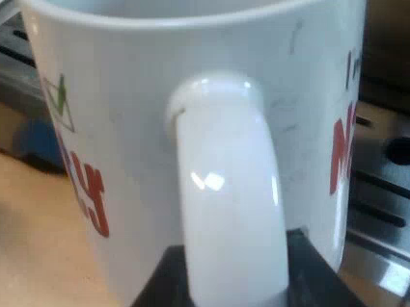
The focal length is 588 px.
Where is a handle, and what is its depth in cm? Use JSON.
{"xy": [232, 225], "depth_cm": 9.0}
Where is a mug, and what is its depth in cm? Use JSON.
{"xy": [197, 51], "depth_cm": 11.1}
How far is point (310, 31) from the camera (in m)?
0.118
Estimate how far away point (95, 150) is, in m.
0.132
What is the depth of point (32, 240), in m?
0.324
